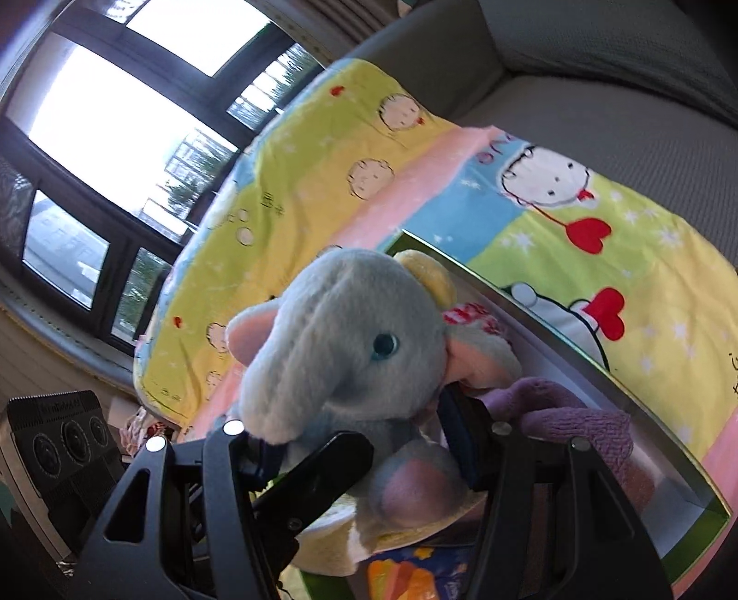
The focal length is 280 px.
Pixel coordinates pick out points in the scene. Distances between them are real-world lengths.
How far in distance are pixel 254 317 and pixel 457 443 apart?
9.4 cm

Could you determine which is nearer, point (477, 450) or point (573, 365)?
point (477, 450)

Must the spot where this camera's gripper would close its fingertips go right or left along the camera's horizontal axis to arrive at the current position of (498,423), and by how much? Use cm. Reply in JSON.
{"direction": "right", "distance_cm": 4.1}

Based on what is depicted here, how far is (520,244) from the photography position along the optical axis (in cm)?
21.1

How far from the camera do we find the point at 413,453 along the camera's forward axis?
84mm

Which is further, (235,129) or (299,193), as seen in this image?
(235,129)

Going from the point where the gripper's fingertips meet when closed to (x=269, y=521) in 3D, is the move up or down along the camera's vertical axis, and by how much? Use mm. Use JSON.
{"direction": "down", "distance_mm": 29}

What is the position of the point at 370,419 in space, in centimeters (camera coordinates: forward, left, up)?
(9.4, 0.0, -4.1)

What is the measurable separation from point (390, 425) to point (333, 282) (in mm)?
53

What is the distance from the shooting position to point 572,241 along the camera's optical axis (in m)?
0.18

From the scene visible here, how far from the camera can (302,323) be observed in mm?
78

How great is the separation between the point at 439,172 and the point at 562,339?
0.990ft

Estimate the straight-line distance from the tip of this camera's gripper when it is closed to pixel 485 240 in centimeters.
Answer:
17.6

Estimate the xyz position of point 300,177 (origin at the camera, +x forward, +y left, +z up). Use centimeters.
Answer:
(42.3, 11.5, 20.6)

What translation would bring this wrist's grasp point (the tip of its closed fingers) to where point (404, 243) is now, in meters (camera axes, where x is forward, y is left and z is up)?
(0.078, -0.024, 0.080)

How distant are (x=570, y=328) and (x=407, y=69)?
47.3 centimetres

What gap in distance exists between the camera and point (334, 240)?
16.81 inches

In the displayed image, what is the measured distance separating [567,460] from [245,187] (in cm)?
56.3

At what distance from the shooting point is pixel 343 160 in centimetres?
41.7

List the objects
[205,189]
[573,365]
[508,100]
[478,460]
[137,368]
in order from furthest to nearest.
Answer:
[205,189]
[137,368]
[508,100]
[573,365]
[478,460]

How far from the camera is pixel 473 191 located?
276mm

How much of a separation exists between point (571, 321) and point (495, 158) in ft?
0.71

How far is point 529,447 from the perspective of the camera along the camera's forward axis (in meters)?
0.07

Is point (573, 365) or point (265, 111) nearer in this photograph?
point (573, 365)

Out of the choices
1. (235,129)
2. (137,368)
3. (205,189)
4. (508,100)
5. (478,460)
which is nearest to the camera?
(478,460)

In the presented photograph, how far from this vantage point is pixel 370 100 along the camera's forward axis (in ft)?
1.25

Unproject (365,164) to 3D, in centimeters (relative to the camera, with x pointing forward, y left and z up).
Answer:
(42.1, 1.0, 22.4)
